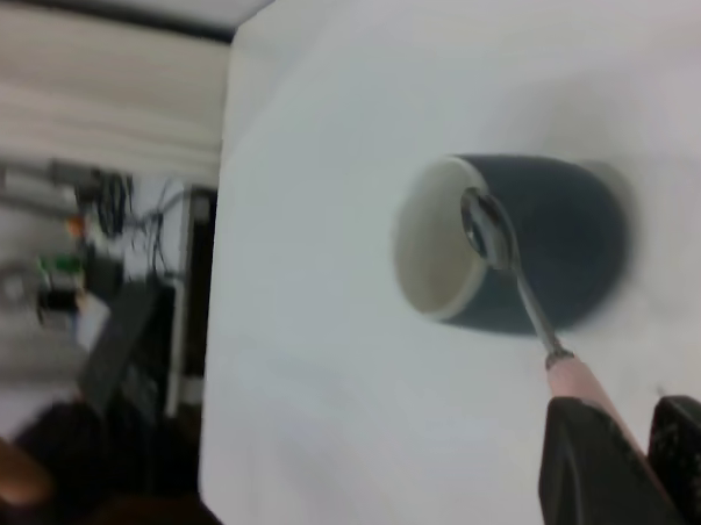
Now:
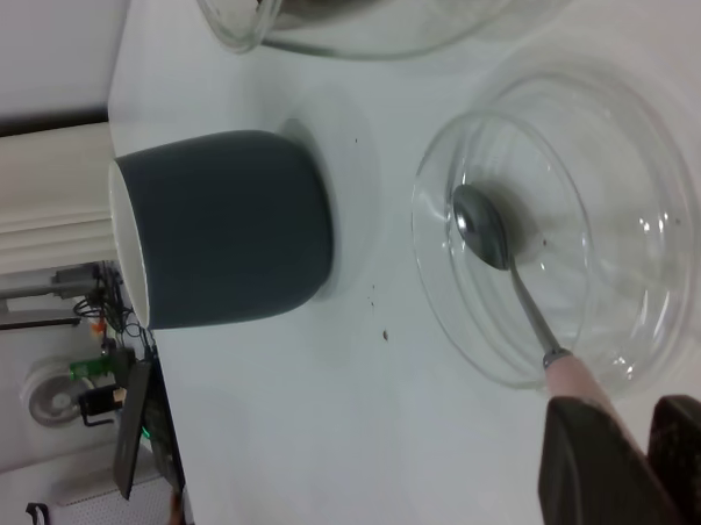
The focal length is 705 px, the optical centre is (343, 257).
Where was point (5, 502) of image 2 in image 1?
out of view
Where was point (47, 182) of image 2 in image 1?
[156, 91]
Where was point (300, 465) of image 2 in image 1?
[437, 467]
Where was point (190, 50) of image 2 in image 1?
[436, 37]
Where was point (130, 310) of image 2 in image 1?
[136, 224]
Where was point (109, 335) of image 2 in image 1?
[90, 235]
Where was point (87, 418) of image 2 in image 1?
[42, 314]
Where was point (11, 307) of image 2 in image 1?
[8, 181]
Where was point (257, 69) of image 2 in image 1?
[561, 95]
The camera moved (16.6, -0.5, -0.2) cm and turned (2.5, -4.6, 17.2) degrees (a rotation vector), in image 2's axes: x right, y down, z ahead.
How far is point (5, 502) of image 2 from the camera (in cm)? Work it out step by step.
Same point in image 1: out of view, so can't triangulate
Depth ≈ 265.5 cm
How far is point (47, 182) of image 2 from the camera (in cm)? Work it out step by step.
Same point in image 1: (156, 91)
Lens distortion: small
Without the rotation = (156, 91) rotated by (-2.5, 4.6, -17.2) degrees = (181, 178)
Disparity in x = 181 - 47 = 134 px
Pixels from centre = 181 - 343 = -162 px
Depth = (focal length × move right - pixels from centre × move ahead) / disparity = (705 × 16.6 - (-162) × (-0.2)) / 134 = (11703 - 32.4) / 134 = 11670.6 / 134 = 87.1 cm
